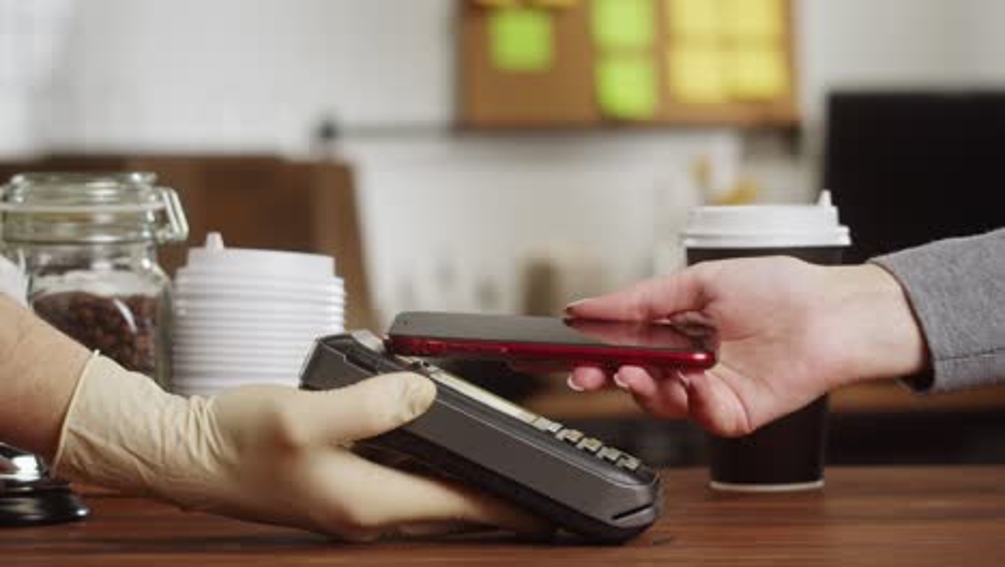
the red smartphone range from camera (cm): 135
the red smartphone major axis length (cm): 14
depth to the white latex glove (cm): 128
